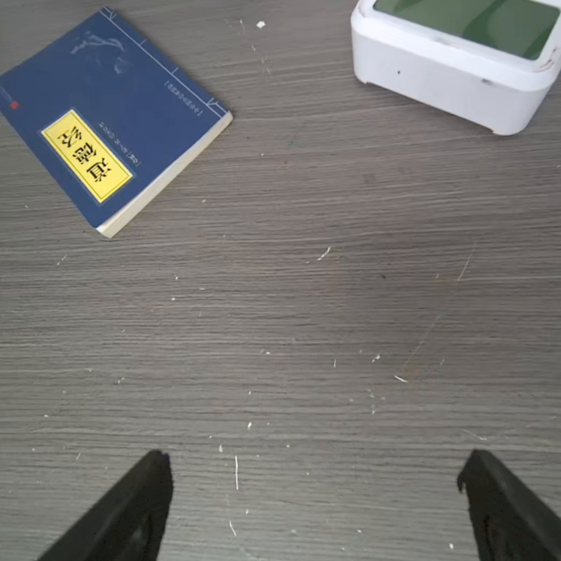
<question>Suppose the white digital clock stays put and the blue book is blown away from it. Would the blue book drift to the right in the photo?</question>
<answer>no</answer>
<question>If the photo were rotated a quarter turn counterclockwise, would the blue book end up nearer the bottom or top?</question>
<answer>bottom</answer>
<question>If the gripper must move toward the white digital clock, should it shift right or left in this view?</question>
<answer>right</answer>
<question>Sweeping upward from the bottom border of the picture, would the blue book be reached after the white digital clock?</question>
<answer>no</answer>
